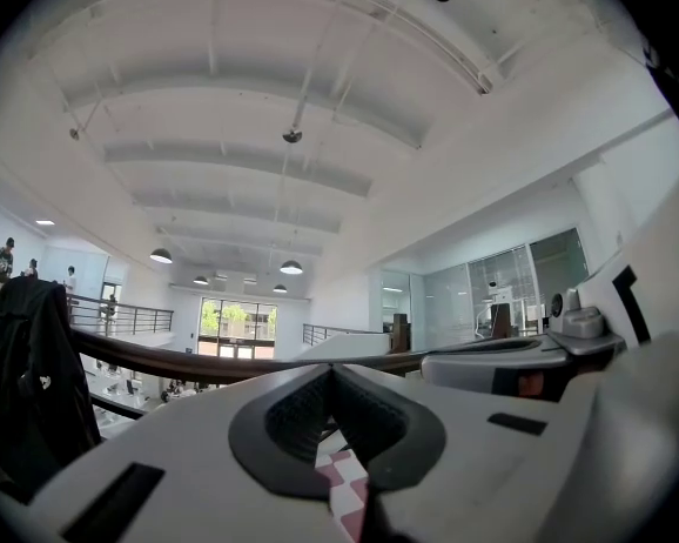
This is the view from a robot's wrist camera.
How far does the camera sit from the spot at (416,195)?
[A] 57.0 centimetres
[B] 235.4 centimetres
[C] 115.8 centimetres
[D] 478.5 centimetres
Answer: B
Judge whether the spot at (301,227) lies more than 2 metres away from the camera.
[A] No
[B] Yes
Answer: B
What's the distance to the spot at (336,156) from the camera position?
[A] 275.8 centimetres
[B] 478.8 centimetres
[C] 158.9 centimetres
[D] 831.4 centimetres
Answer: A
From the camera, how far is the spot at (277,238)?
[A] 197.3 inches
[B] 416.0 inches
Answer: A
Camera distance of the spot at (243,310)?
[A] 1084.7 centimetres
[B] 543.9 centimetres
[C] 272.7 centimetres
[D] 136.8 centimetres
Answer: B
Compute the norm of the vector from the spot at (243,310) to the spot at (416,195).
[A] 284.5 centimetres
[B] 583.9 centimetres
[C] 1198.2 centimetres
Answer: B
